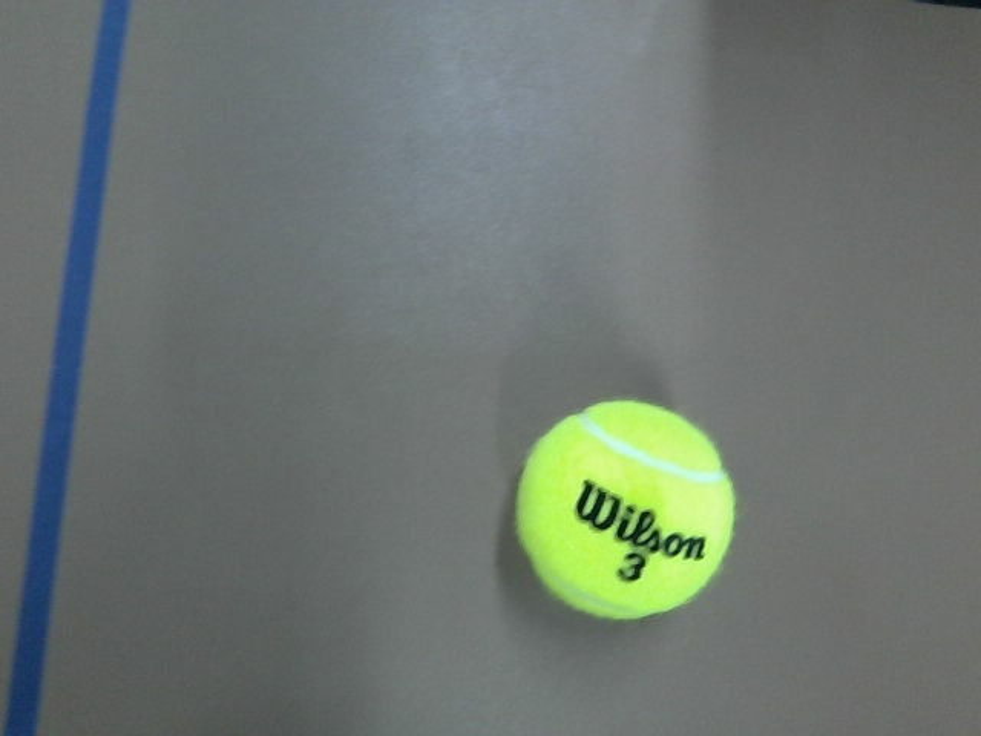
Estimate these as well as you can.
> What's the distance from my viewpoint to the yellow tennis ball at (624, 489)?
208 mm
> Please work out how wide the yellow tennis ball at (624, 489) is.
68 mm
